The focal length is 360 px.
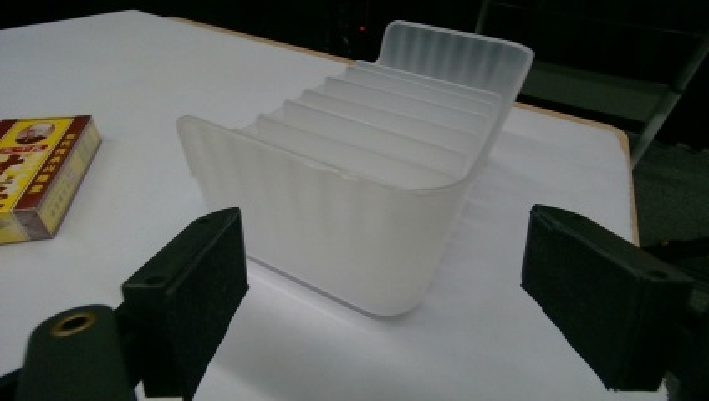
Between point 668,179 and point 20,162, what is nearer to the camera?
point 20,162

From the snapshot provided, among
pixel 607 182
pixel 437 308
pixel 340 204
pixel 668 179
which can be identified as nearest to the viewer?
pixel 340 204

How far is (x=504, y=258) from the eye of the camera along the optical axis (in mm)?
234

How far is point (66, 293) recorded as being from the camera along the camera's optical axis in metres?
0.188

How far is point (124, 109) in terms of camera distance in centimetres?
34.4

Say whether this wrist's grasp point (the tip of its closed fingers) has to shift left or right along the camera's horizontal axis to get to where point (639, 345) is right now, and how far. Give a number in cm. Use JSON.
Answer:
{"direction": "right", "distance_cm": 4.3}

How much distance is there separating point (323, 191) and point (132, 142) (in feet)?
0.795

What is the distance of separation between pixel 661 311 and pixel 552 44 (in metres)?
1.957

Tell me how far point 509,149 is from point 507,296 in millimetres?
181

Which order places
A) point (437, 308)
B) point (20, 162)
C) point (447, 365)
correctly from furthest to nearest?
point (20, 162)
point (437, 308)
point (447, 365)

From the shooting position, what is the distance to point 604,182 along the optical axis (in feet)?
1.032

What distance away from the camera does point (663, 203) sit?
1.418 m

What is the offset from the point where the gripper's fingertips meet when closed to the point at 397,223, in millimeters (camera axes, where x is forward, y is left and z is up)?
(22, -7, -2)

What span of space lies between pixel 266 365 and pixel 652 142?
2286 mm

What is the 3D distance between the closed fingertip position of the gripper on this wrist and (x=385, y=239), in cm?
3.2

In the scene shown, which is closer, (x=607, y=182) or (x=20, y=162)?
(x=20, y=162)

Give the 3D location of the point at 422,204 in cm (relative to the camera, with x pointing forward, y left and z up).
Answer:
(12.6, -2.4, -0.2)

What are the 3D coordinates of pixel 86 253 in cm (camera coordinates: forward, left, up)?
(20.9, 15.5, -3.1)

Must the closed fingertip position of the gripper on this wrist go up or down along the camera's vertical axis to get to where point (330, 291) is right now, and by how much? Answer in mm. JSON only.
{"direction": "down", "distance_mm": 41}

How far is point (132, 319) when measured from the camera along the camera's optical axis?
6.2 cm

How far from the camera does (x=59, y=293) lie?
188 millimetres

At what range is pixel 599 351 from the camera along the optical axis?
0.237 ft

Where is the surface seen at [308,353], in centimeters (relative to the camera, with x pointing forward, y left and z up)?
(17.4, 2.2, -7.3)

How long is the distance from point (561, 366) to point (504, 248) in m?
0.080

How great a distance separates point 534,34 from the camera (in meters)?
1.661

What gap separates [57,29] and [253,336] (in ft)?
1.884
